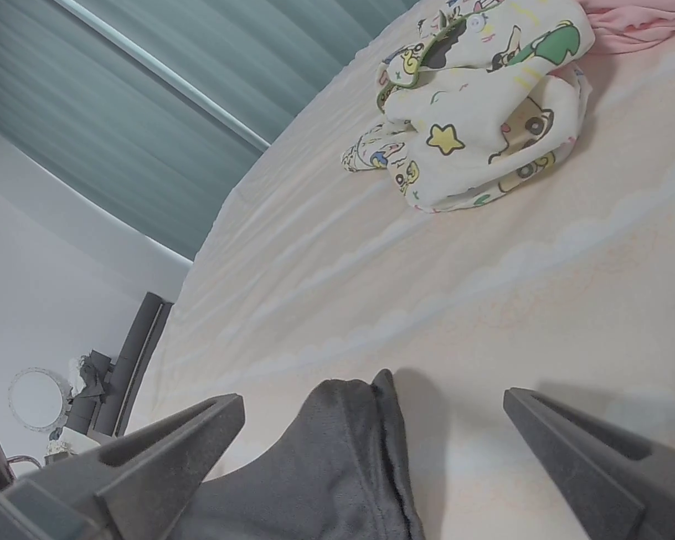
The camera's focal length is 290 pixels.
the spot at (124, 302) distance from lens (m): 2.196
the spot at (175, 40) distance from lens (m): 1.131
the spot at (482, 336) distance from lens (m): 0.125
the spot at (448, 392) distance from lens (m): 0.125
